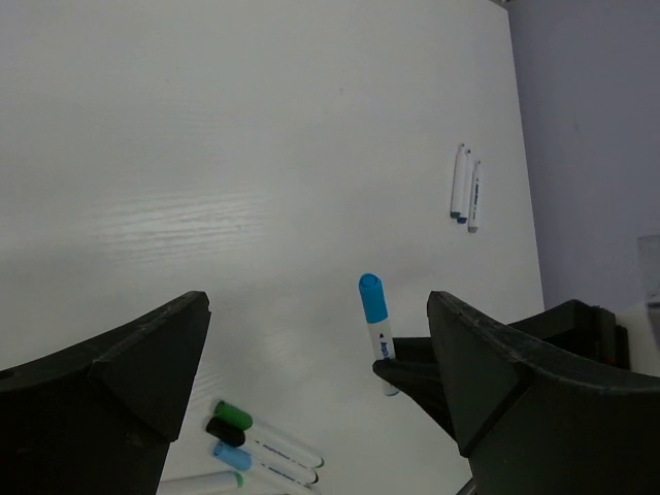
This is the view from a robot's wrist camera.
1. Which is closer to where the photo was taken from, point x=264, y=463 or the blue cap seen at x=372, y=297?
The blue cap seen at x=372, y=297.
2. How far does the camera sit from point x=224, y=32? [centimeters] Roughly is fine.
About 33 cm.
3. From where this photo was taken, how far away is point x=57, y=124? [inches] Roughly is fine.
About 10 in.
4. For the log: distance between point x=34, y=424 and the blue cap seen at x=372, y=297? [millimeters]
About 172 mm.
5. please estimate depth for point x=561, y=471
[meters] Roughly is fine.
About 0.07 m.
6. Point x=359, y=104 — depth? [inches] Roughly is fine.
About 17 in.
